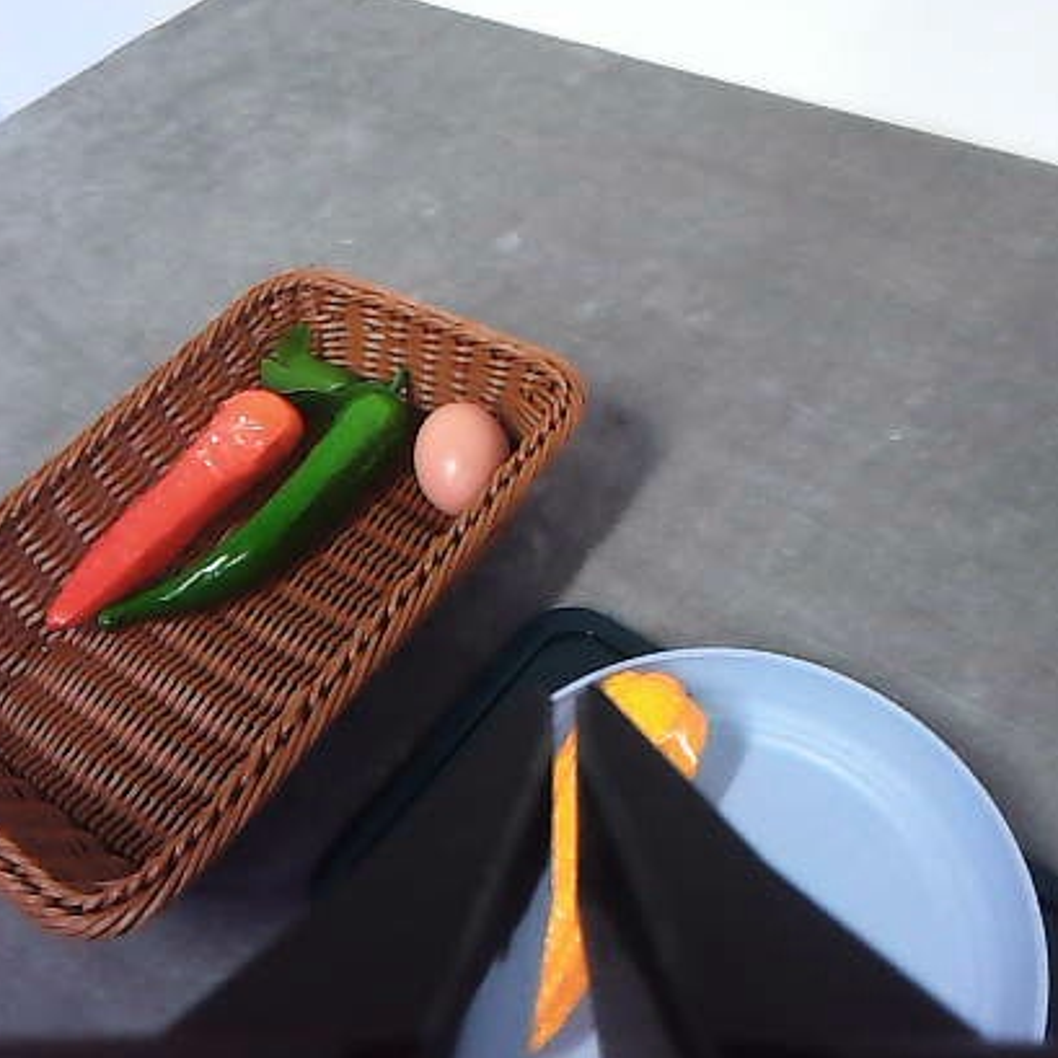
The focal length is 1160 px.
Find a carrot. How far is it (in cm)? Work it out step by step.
Pixel: (179, 508)
Edges: (54, 630), (285, 400)
Size in pixels = √((285 - 54)² + (630 - 400)²) = 326 px
Real size ≈ 13.9 cm
Distance = focal length × real size / size in pixels = 1160 × 13.9 / 326 = 49.5 cm
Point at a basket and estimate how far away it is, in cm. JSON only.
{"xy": [24, 785], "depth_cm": 46.0}
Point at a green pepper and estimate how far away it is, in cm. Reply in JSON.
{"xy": [283, 508], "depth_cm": 50.8}
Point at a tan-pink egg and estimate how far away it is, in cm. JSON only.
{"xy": [464, 453], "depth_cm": 50.4}
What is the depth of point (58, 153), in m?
0.829
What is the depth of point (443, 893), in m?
0.080
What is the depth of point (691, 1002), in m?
0.067
